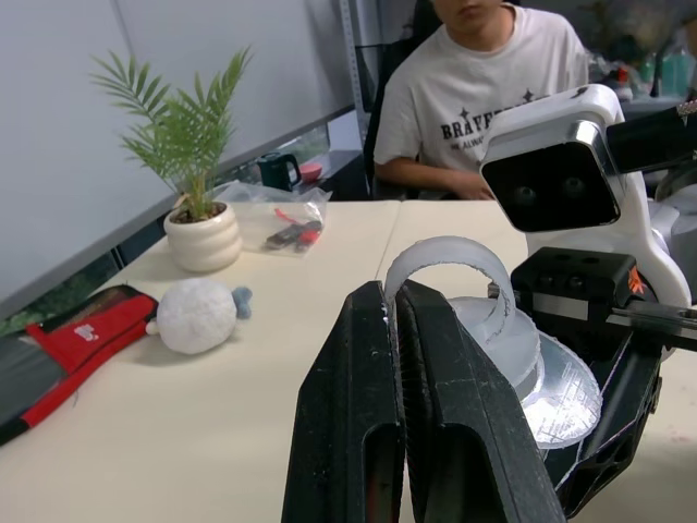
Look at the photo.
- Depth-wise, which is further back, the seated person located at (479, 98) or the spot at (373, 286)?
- The seated person located at (479, 98) is deeper.
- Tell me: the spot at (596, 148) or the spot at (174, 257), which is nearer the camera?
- Pretty sure it's the spot at (596, 148).
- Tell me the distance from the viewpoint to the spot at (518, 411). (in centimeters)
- Looks like 6.4 cm.
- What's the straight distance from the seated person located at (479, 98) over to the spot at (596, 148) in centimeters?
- Just about 95.6 cm.
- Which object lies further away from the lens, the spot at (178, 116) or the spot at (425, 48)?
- I think the spot at (425, 48).
